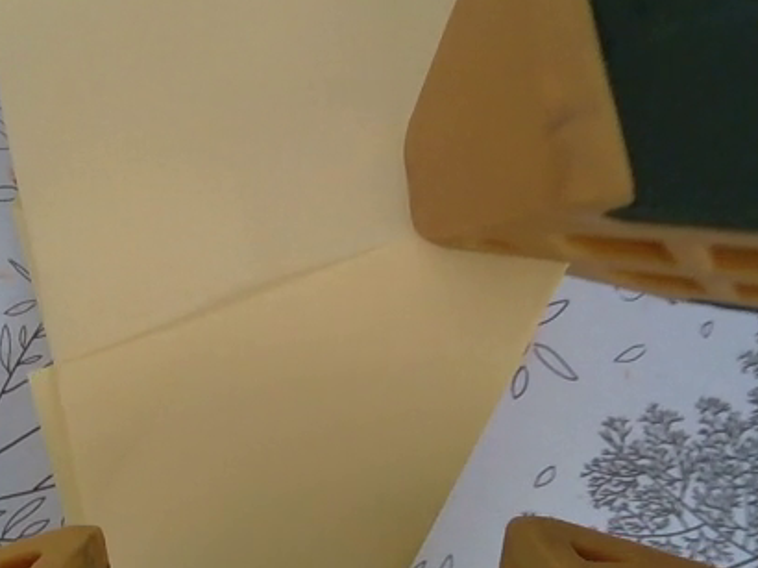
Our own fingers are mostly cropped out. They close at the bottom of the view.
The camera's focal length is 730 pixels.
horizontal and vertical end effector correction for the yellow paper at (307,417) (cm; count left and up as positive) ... 0.0, 1.1
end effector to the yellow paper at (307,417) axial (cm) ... 1.6
